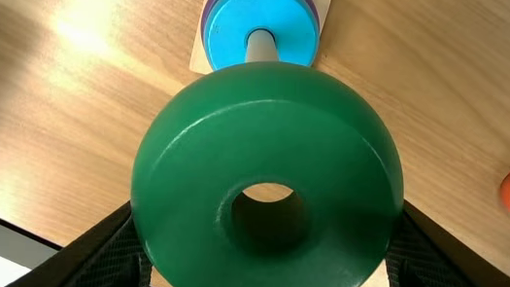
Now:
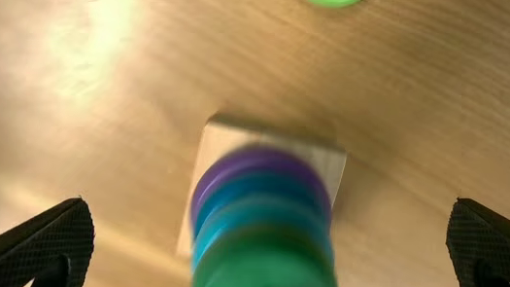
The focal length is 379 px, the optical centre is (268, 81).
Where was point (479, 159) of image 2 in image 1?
[449, 3]
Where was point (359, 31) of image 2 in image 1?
out of view
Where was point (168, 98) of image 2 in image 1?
out of view
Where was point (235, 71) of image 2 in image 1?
out of view
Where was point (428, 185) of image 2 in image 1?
[405, 26]
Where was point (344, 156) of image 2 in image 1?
out of view
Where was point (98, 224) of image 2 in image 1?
[122, 52]
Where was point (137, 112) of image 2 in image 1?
out of view
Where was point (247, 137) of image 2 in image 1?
out of view
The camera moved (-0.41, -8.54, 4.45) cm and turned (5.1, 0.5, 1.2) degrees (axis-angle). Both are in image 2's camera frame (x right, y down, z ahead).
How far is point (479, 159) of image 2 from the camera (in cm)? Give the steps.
In image 1: (449, 3)
Lens distortion: small
Corrected for the turn = (449, 3) rotated by (-5.1, -0.5, -1.2) degrees = (441, 34)
Disparity in y = 34 - 159 = -125 px
Pixels from centre = 34 - 81 = -47 px
Depth = (focal length * move down - pixels from centre * move ahead) / disparity = (379 * (-8.54) - (-47) * 4.45) / (-125) = (-3236.66 - (-209.15)) / (-125) = -3027.51 / (-125) = 24.2 cm
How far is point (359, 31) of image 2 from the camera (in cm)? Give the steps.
In image 1: out of view, so can't triangulate
Depth by eye ≈ 22.1 cm
